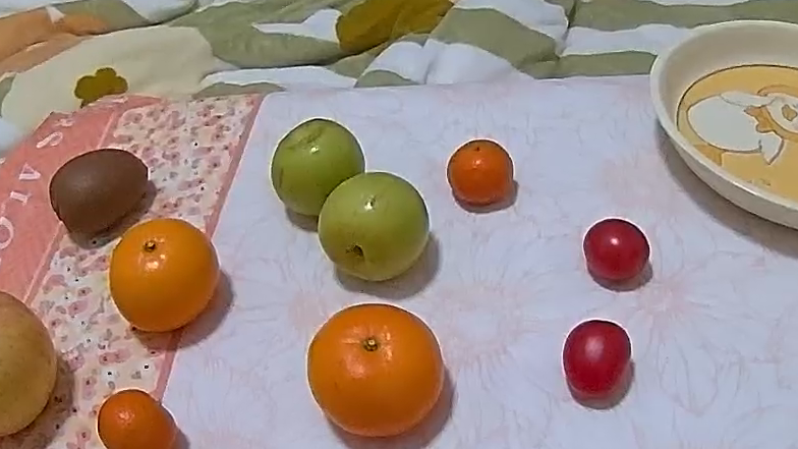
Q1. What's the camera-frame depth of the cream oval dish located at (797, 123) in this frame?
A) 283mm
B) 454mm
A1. B)

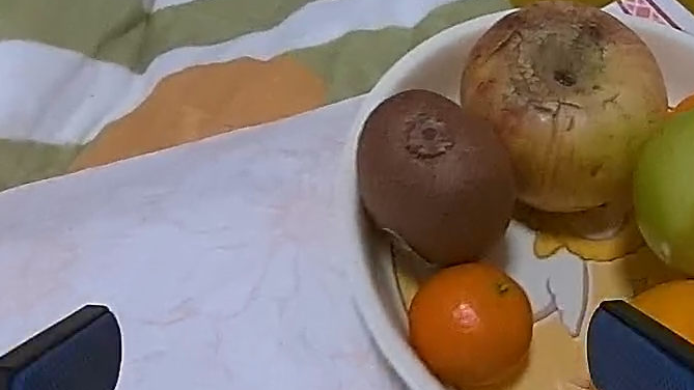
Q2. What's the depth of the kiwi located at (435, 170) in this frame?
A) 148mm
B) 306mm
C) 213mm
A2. C)

